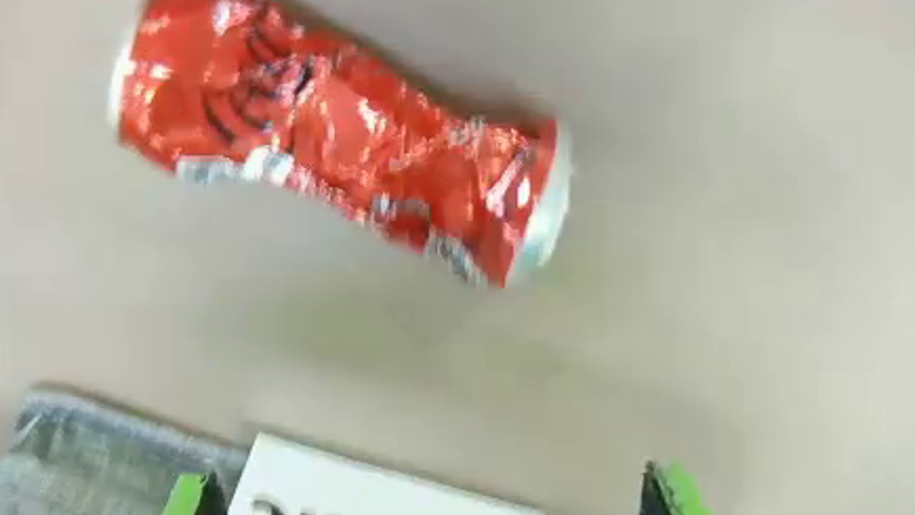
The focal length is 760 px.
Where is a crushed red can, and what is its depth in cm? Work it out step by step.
Location: (234, 87)
Opposite edges: (129, 42), (558, 232)
Size in pixels = √((558 - 129)² + (232 - 42)²) = 469 px
Actual size ≈ 12.4 cm
Depth = focal length · actual size / size in pixels = 760 · 12.4 / 469 = 20.1 cm
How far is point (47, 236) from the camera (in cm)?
25.0
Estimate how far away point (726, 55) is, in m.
0.224
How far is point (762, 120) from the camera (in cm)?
23.0
